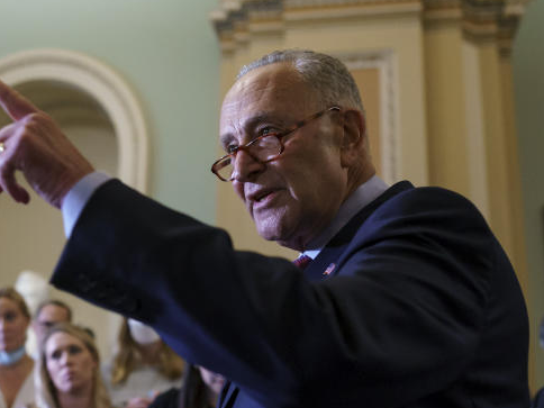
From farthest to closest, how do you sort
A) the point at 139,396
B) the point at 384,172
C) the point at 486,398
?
the point at 384,172 > the point at 139,396 > the point at 486,398

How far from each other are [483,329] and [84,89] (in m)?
6.33

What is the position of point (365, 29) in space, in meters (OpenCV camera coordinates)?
(0.68, -1.28, 5.86)

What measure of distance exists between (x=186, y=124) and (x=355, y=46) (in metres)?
1.66

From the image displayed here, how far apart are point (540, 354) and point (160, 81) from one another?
404cm

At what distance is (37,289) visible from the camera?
5979 millimetres

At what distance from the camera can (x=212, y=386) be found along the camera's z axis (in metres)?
3.09

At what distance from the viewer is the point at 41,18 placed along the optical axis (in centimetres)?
729

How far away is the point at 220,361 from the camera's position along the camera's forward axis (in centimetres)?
81

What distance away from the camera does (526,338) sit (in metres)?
1.14

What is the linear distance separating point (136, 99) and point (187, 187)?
98cm

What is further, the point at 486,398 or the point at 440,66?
the point at 440,66

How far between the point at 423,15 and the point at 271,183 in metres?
5.13

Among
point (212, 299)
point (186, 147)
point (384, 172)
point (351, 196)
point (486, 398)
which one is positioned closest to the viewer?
point (212, 299)

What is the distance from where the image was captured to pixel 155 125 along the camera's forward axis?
6720 mm

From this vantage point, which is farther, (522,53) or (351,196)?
(522,53)

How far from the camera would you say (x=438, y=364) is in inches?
36.1

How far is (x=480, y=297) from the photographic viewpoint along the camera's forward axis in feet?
3.37

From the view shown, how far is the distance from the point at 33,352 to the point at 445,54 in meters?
3.71

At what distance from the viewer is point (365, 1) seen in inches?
231

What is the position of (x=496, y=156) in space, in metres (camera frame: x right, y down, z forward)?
(1.65, -0.35, 5.99)

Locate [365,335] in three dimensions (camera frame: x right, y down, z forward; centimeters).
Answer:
(10, 14, 84)

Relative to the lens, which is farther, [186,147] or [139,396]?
[186,147]
